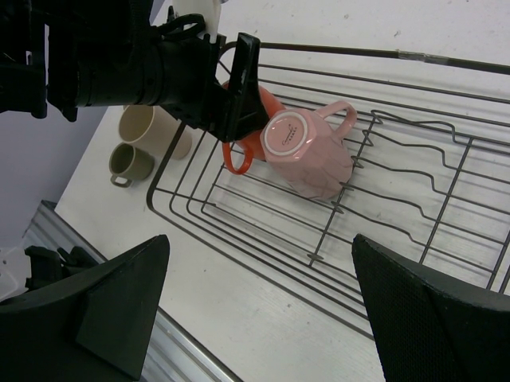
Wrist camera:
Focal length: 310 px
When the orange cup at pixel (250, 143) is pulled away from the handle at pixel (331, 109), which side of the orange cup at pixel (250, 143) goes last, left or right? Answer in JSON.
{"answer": "right"}
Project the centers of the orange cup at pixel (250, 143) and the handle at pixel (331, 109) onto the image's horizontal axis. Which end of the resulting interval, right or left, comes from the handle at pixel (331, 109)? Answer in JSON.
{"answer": "right"}
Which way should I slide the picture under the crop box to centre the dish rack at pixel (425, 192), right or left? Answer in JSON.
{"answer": "left"}
